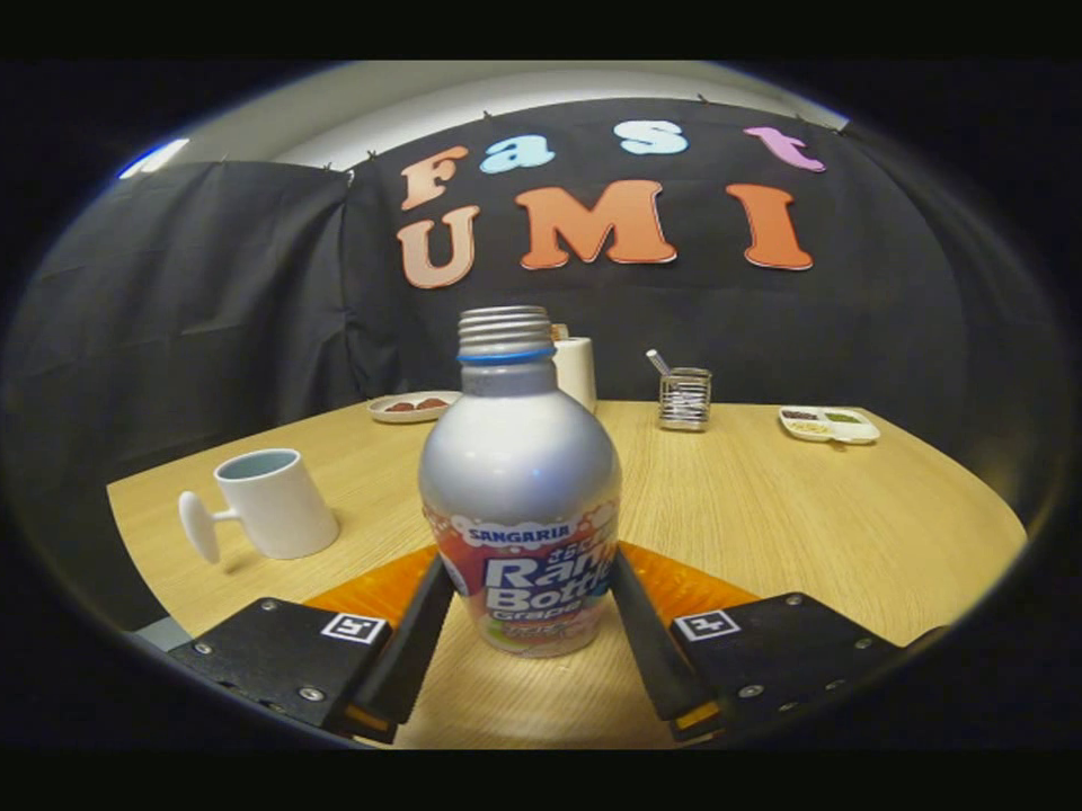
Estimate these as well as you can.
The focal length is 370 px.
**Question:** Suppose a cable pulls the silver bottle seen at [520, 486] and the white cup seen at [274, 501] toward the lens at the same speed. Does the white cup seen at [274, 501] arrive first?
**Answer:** no

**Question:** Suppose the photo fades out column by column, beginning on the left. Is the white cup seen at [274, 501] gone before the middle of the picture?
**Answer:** yes

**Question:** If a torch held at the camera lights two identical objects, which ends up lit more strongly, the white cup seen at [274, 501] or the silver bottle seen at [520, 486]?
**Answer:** the silver bottle

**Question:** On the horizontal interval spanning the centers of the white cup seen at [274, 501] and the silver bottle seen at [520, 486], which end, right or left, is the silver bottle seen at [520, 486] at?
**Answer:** right

